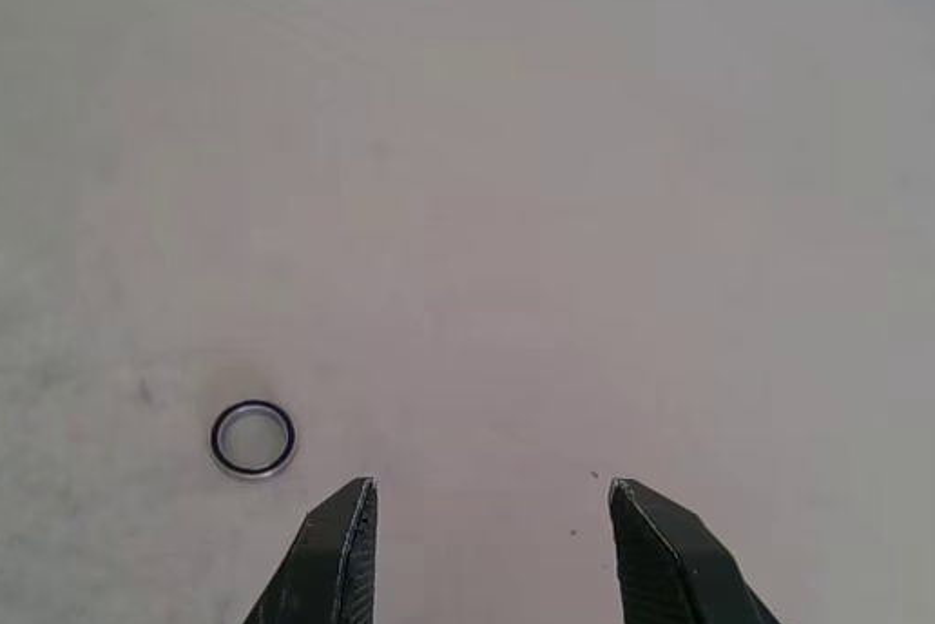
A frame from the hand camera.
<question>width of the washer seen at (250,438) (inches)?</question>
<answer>0.7 inches</answer>
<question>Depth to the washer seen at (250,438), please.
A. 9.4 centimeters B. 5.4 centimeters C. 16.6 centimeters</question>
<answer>C</answer>
